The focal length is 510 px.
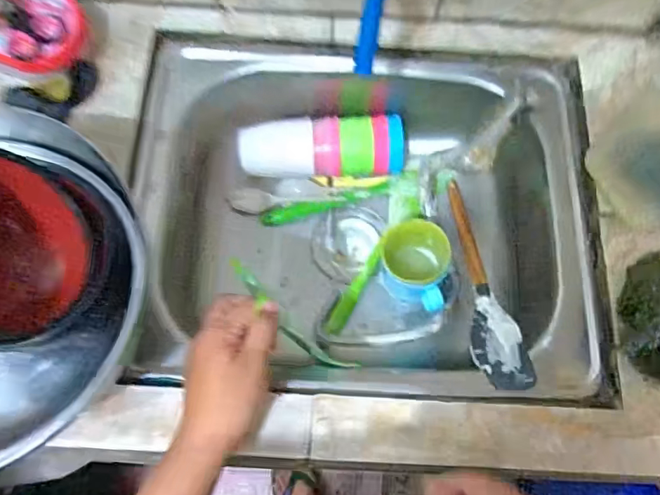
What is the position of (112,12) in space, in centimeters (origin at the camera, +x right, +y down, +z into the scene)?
(-24.5, -26.4, 56.9)

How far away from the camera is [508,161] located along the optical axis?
0.64m

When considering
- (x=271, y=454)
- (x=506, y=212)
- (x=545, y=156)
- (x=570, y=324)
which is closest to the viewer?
(x=271, y=454)

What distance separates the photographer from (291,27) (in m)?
0.59

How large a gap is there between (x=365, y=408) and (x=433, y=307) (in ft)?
0.57

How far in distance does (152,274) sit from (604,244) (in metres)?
0.46

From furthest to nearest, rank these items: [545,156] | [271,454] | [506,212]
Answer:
[506,212]
[545,156]
[271,454]

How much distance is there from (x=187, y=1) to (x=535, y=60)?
41.2cm

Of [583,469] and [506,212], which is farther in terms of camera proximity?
[506,212]

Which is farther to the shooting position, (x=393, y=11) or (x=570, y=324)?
(x=393, y=11)

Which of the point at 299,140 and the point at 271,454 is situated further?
the point at 299,140

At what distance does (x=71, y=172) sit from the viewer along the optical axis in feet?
1.38

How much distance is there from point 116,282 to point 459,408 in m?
0.33

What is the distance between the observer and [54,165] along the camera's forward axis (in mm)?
413

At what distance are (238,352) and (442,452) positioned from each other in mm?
216

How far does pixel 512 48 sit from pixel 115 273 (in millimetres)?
503

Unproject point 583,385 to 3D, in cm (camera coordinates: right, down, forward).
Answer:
(24.1, 13.1, 48.1)

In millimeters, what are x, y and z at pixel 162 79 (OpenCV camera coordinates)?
(-192, -192, 579)

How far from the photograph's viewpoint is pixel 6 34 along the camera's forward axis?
0.52 metres

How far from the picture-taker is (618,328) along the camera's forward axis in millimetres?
491

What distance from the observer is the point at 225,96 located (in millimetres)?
614

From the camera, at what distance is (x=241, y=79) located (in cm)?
61.3

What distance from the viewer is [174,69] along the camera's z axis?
1.902 ft
